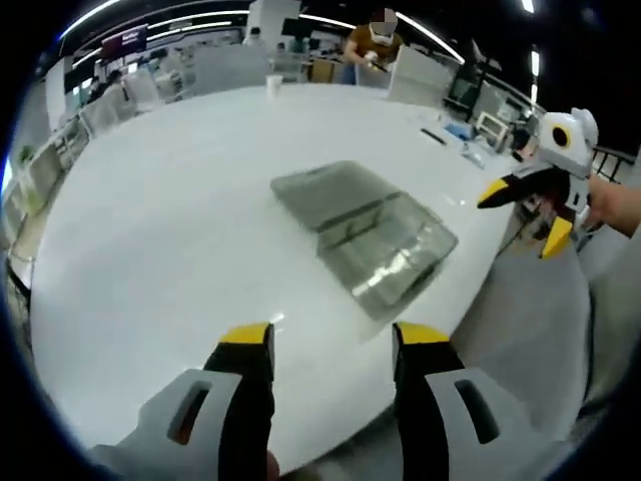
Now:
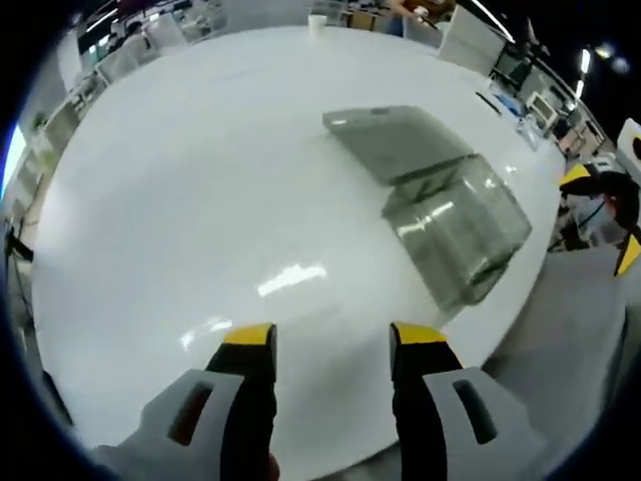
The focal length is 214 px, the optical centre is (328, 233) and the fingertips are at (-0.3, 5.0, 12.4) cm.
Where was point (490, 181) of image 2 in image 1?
[416, 212]
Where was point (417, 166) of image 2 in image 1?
[337, 213]
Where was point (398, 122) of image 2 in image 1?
[330, 178]
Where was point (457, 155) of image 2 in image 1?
[375, 199]
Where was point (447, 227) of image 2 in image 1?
[375, 257]
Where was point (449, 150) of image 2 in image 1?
[374, 194]
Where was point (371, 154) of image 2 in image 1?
[303, 210]
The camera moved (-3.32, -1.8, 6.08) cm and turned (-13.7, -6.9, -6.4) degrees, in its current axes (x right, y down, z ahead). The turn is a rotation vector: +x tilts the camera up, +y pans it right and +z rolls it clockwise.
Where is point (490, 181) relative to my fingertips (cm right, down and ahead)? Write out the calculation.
Match in image 1: (416, 212)
Lens distortion: too large to triangulate
Depth: about 20.4 cm
Right of the camera: about 20.1 cm
Down from the camera: about -6.4 cm
From the fingertips = (right, down, depth) - fingertips = (20.1, -6.4, 20.4) - (-0.3, 5.0, 12.4) = (20.4, -11.4, 8.0) cm
If I closed now, would that point be between the fingertips? no
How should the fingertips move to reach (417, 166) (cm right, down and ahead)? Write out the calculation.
Match in image 1: (337, 213)
Lens distortion: too large to triangulate
Depth: about 19.4 cm
Right of the camera: about 8.8 cm
Down from the camera: about -6.7 cm
From the fingertips = (right, down, depth) - fingertips = (8.8, -6.7, 19.4) - (-0.3, 5.0, 12.4) = (9.1, -11.7, 7.0) cm
If I closed now, would that point be between the fingertips? no
